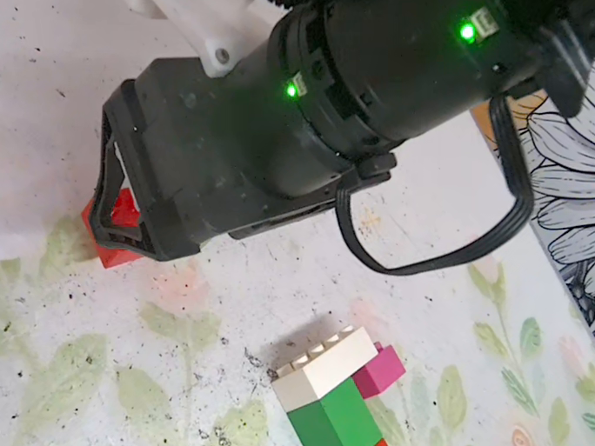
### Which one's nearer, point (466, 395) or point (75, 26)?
It looks like point (75, 26) is nearer.

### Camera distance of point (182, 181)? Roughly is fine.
I'd say 22 cm.

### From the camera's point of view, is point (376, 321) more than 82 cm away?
No.

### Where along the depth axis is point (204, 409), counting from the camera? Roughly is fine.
Maybe 32 cm.

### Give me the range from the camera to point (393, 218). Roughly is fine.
Somewhere near 51 cm.

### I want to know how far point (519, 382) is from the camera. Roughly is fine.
52 cm from the camera.

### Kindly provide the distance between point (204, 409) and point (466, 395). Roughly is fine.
Estimated: 24 cm.

